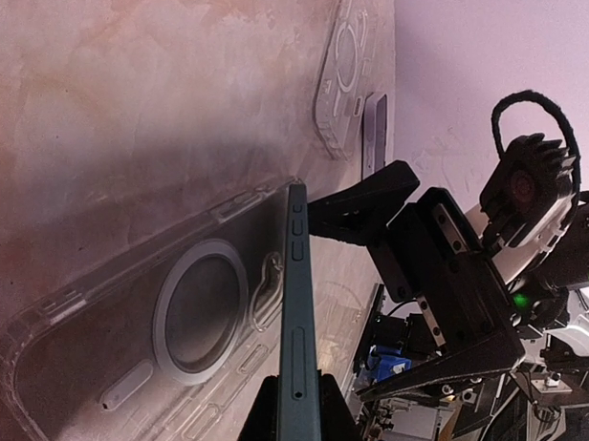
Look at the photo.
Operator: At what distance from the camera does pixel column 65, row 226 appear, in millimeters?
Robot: Approximately 64 millimeters
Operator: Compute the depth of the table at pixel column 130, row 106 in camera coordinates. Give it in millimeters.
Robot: Approximately 76 millimeters
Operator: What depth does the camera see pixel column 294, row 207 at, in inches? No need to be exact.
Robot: Approximately 5 inches
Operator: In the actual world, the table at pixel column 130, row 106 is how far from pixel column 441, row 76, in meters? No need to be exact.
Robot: Approximately 0.59 meters
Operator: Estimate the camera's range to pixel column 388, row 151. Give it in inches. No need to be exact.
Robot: Approximately 20 inches
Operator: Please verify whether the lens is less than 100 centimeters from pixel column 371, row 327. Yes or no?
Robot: Yes
